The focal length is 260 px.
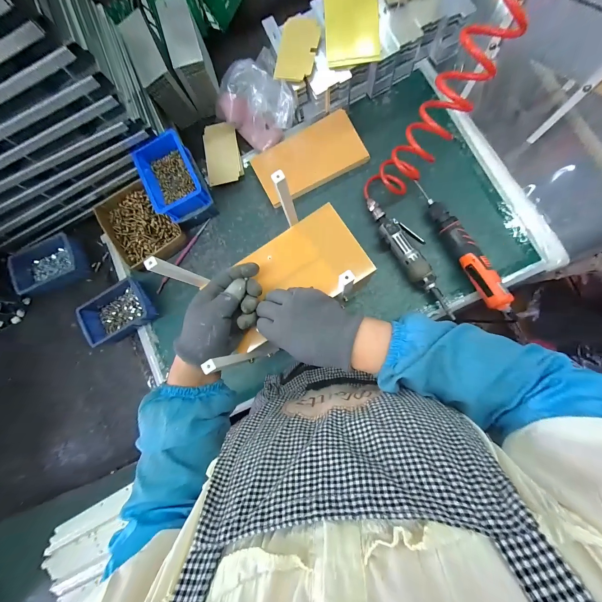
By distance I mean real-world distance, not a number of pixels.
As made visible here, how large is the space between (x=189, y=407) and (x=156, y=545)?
0.114 meters

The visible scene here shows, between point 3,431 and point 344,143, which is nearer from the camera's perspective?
point 344,143

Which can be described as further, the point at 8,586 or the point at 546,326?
the point at 546,326

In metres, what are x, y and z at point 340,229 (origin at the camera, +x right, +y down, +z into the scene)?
(0.055, -0.101, 0.361)

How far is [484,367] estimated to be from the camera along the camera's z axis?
0.241 meters

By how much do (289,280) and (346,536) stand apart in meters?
0.281

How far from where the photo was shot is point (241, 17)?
0.646 metres

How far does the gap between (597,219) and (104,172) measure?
984 millimetres

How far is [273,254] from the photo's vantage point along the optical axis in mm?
371

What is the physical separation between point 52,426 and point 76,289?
0.346m

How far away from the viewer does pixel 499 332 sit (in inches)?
42.26

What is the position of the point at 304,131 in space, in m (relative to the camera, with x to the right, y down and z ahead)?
(0.009, -0.379, 0.571)

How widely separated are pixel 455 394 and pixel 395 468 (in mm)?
111

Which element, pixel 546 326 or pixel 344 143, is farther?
pixel 546 326

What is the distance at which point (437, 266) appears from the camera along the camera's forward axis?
51.0 centimetres

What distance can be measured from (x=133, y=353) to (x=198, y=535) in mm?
509

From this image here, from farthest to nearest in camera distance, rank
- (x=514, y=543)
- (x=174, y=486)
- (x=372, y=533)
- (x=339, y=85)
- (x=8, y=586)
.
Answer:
(x=8, y=586) > (x=339, y=85) > (x=174, y=486) > (x=372, y=533) > (x=514, y=543)

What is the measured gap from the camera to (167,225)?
22.28 inches

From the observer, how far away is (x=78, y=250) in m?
0.625

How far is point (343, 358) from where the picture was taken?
0.886ft

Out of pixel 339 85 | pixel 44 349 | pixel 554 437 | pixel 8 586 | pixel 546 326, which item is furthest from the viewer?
pixel 546 326

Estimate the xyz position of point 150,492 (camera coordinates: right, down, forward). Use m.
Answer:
(-0.164, 0.208, 0.279)

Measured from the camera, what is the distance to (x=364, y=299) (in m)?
0.523
